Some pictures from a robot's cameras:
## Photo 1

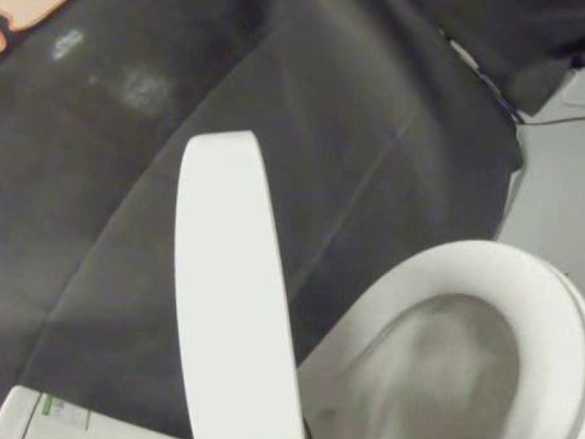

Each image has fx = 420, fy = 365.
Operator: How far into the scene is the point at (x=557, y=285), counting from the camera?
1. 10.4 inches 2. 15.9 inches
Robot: 1. 10.4 inches
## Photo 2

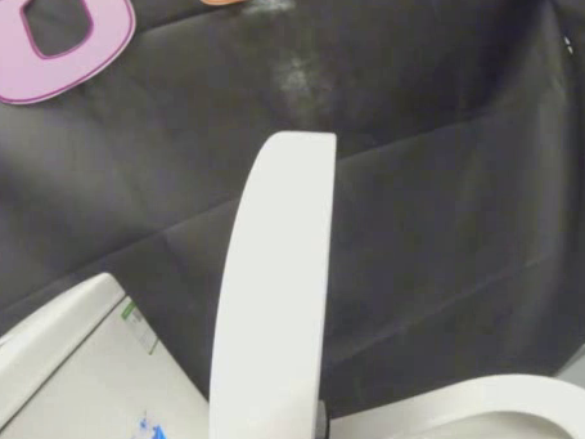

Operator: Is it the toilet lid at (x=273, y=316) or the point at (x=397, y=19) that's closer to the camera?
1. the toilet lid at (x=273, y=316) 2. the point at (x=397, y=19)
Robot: 1. the toilet lid at (x=273, y=316)
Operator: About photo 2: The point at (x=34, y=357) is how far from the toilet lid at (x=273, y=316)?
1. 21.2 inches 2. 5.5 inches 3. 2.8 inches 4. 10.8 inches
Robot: 4. 10.8 inches
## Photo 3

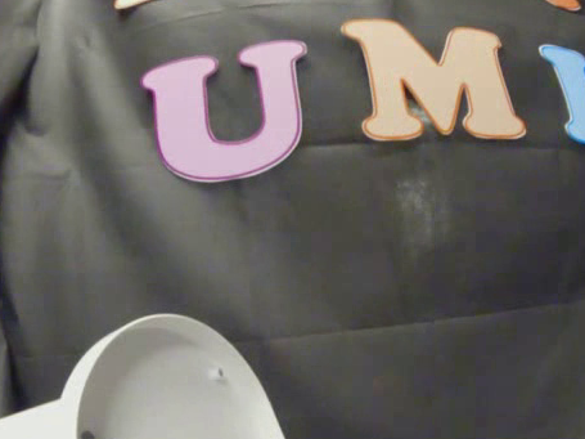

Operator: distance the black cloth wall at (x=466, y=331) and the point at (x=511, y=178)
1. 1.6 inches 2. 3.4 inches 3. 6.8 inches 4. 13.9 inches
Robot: 4. 13.9 inches
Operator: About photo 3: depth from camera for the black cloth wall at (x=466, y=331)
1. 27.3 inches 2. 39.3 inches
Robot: 1. 27.3 inches
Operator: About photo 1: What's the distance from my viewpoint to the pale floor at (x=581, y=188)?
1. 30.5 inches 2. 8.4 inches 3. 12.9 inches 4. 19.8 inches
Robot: 1. 30.5 inches
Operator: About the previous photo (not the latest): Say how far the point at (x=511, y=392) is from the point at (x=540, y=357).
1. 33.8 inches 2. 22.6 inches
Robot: 2. 22.6 inches
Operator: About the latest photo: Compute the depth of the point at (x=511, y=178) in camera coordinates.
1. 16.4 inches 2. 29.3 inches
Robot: 2. 29.3 inches
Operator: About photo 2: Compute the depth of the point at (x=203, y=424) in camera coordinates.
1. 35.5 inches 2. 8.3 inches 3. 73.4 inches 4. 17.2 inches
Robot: 4. 17.2 inches
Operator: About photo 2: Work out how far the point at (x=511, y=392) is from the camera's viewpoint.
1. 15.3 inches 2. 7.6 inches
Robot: 1. 15.3 inches
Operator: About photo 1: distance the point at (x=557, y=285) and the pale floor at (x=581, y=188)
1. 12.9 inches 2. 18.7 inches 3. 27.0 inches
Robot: 3. 27.0 inches
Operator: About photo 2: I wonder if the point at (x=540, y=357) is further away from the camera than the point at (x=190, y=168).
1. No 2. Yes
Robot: 2. Yes
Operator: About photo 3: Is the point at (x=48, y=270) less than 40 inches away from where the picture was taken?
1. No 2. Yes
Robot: 2. Yes
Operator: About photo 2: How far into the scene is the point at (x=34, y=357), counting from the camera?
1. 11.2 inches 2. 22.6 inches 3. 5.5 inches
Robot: 1. 11.2 inches
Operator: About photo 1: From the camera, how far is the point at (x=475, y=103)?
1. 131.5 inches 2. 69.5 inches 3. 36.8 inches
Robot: 3. 36.8 inches
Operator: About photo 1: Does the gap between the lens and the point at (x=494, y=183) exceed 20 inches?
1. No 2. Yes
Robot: 2. Yes
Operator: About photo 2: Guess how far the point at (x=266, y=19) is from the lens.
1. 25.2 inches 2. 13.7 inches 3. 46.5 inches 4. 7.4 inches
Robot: 1. 25.2 inches
